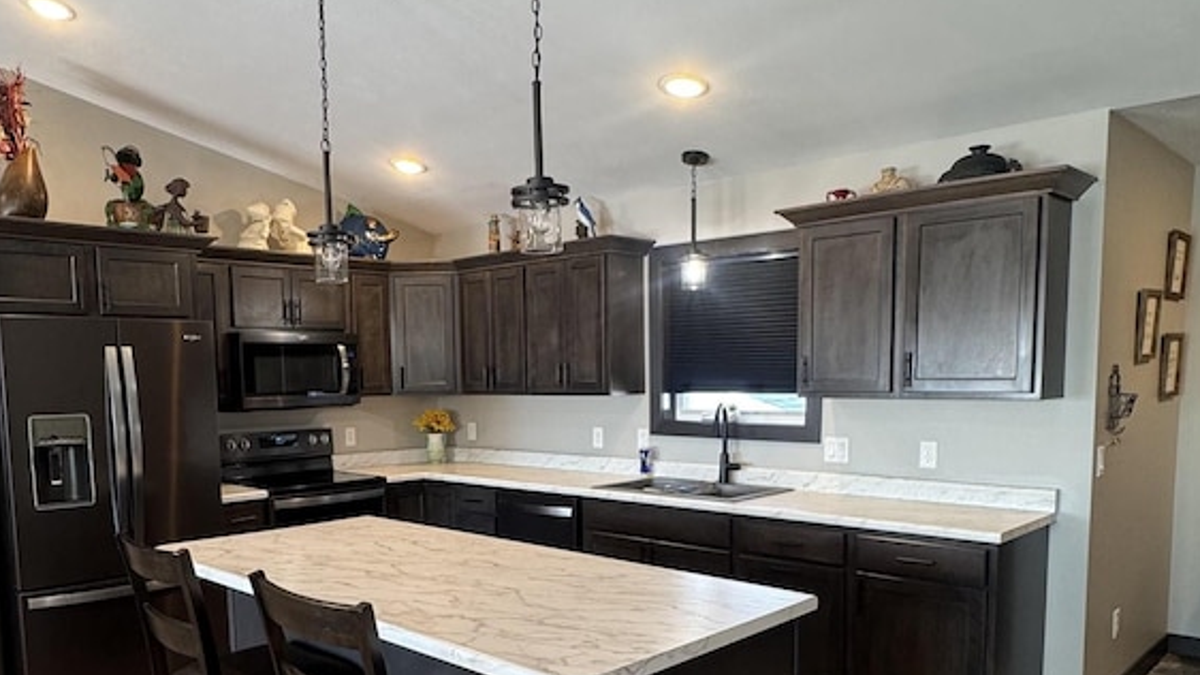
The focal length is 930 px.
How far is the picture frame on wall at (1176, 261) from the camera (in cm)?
430.5
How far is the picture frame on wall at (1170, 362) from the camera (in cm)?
437.9
